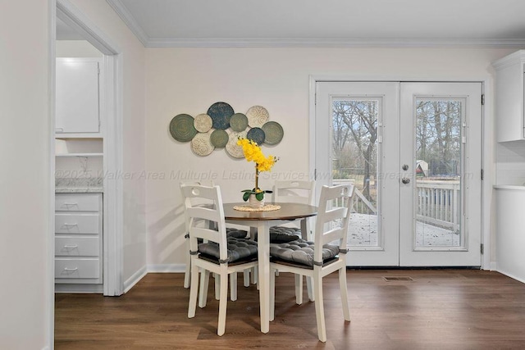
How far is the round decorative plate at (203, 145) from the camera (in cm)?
347.5
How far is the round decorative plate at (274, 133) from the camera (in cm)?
347.5
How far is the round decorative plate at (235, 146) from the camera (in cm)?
347.1
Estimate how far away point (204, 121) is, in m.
3.473
